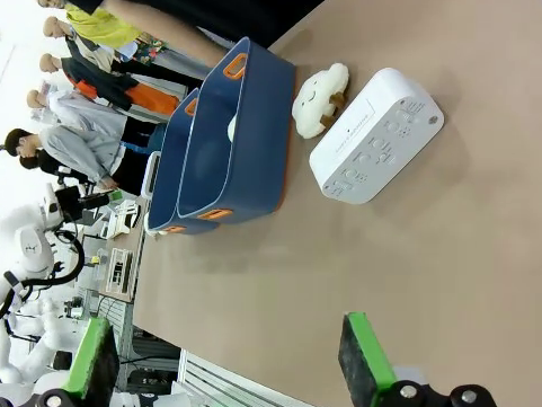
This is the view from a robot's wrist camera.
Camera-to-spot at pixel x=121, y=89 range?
About 308.7 centimeters.
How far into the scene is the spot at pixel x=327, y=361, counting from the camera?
About 42.1 centimeters.
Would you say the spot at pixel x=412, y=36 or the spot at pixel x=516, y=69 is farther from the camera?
The spot at pixel x=412, y=36.
